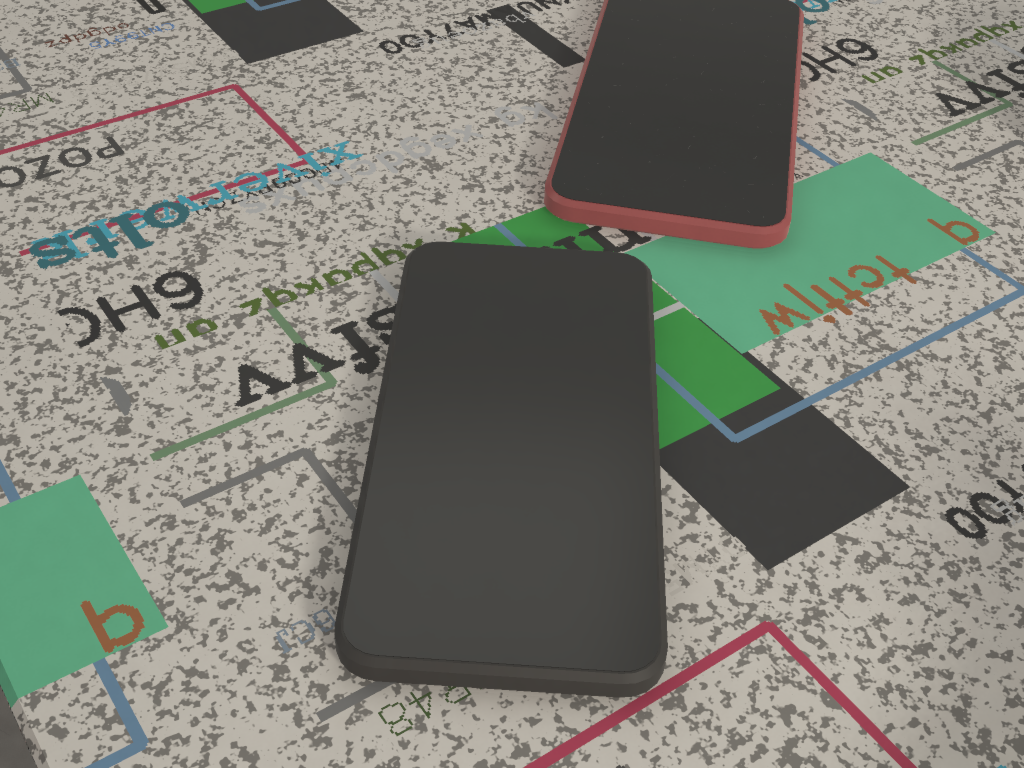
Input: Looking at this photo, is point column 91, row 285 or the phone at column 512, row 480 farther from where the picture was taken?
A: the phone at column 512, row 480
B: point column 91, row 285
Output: B
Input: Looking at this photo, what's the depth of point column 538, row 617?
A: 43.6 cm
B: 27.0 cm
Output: B
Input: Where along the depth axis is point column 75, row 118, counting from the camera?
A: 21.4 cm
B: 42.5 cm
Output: B
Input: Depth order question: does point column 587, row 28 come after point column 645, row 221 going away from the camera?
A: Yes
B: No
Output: A
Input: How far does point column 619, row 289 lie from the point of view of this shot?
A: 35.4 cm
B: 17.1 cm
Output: A
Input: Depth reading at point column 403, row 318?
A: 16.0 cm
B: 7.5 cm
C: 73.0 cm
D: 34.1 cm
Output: D
